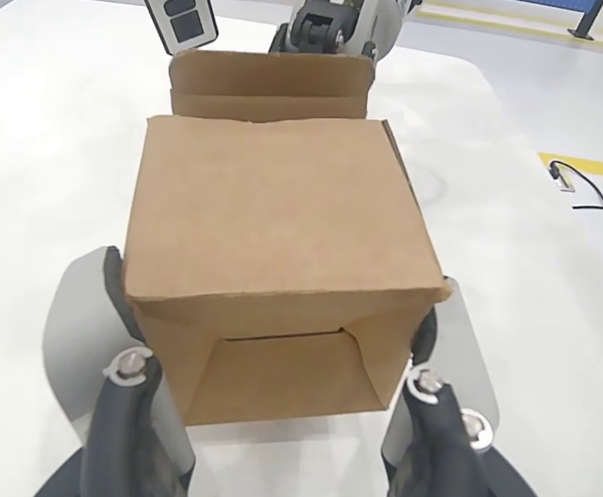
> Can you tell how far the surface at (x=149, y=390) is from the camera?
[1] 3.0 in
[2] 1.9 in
[1] 3.0 in
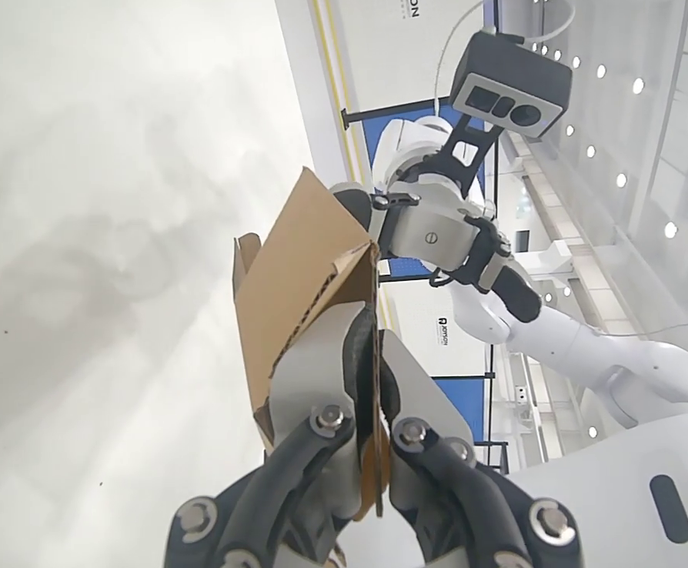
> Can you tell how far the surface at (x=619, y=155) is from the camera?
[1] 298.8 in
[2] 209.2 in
[2] 209.2 in
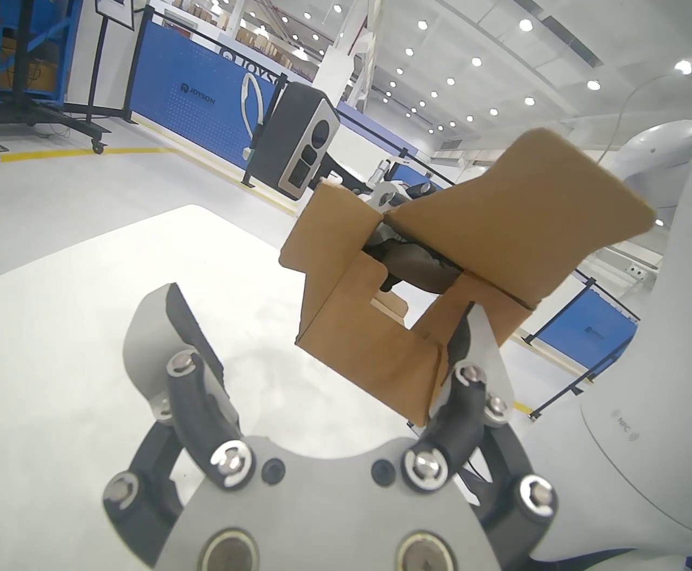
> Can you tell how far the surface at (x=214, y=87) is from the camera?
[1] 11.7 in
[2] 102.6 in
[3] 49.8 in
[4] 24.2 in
[2] 102.6 in
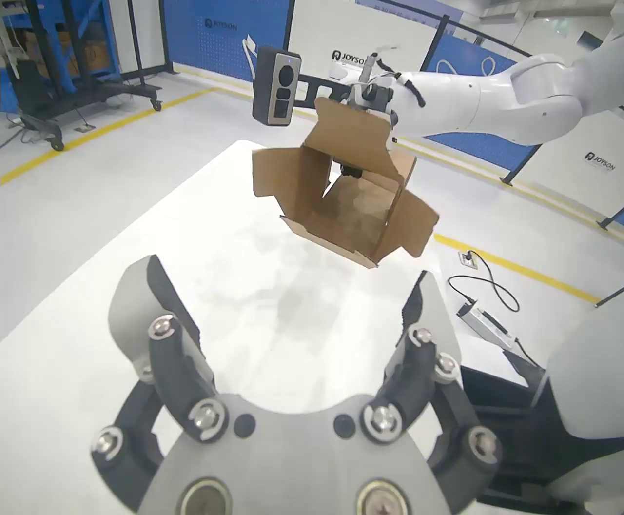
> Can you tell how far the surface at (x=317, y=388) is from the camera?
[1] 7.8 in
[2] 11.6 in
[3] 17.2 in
[2] 11.6 in
